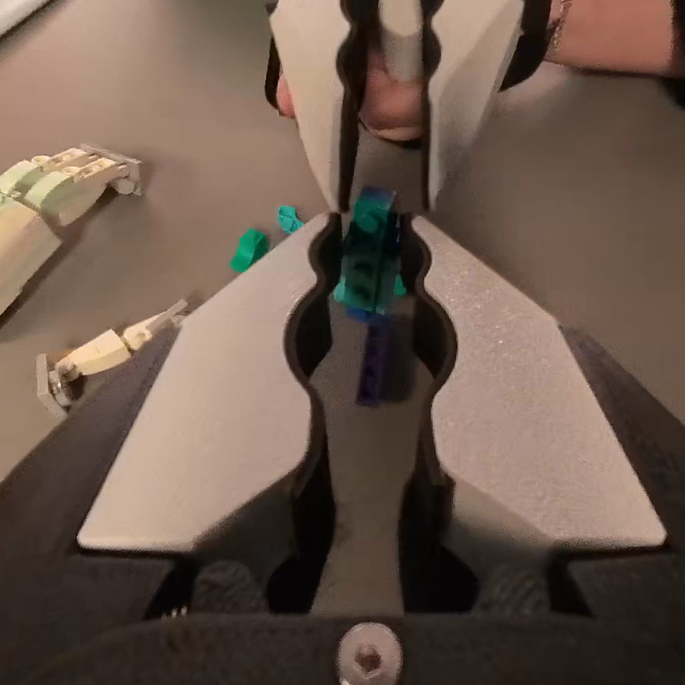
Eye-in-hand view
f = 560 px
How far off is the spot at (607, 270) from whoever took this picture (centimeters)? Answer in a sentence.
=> The depth is 22.2 cm.
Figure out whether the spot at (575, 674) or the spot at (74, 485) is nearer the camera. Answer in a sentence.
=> The spot at (575, 674) is closer.
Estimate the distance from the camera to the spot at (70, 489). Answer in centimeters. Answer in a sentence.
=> The camera is 7.4 cm from the spot at (70, 489).
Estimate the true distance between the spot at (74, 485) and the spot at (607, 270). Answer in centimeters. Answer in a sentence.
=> I get 21.0 cm.
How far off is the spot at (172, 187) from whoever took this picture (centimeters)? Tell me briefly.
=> Roughly 26.0 cm from the viewpoint.
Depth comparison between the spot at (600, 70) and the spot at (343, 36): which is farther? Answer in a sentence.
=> It would be the spot at (600, 70).
